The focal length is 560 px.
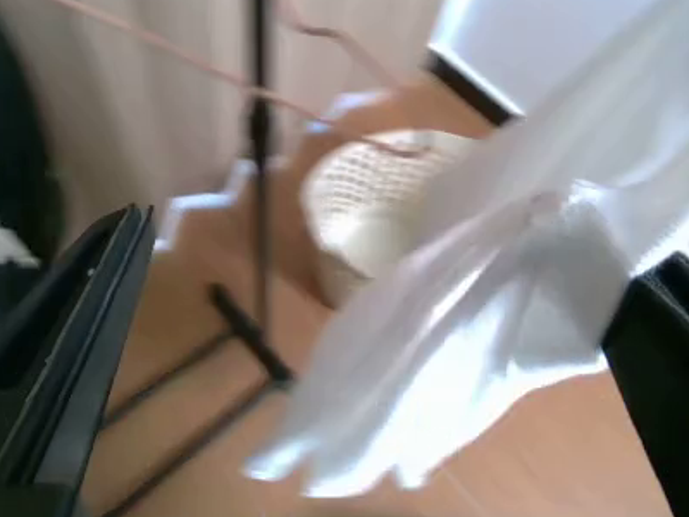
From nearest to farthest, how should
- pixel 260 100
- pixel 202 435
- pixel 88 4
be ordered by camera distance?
pixel 260 100 < pixel 88 4 < pixel 202 435

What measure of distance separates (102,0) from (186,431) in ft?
2.715

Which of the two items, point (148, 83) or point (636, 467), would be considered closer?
point (148, 83)

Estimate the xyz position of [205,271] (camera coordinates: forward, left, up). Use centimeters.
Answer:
(133.6, 33.6, -3.0)

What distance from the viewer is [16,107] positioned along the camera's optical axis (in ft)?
1.628

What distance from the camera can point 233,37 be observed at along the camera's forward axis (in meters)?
1.048

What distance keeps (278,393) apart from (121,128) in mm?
630

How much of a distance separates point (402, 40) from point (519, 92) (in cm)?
33.8

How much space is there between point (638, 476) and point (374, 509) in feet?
1.911

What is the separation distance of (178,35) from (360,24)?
50.5cm

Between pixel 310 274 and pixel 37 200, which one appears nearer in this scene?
pixel 37 200

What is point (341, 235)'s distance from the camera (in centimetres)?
138.1

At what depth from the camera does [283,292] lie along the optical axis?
4.354 feet

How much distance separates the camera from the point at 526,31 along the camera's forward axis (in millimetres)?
1375

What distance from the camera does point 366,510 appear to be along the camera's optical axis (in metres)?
1.139

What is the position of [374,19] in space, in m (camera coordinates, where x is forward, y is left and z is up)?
(1.330, -0.069, 0.570)

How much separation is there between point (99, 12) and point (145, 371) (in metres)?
0.738

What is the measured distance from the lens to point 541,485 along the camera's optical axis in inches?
47.49

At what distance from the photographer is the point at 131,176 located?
1074 mm

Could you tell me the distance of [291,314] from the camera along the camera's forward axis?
4.278ft

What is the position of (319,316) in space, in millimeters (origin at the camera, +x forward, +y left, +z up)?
(1308, 62, -132)

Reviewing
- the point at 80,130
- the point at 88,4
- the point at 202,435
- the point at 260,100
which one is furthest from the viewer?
the point at 202,435

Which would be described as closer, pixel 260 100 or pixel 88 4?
pixel 260 100
